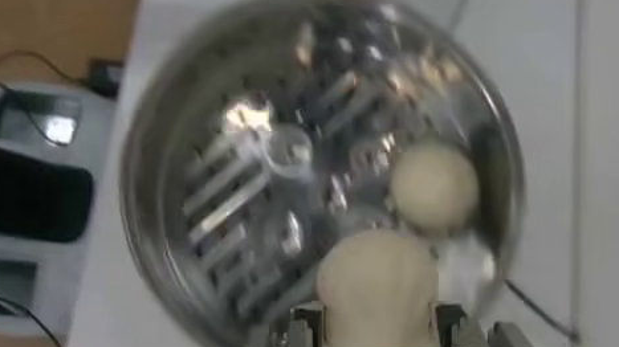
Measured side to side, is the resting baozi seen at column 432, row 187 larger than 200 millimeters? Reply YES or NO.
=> NO
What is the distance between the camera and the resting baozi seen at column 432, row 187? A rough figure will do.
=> 35 centimeters
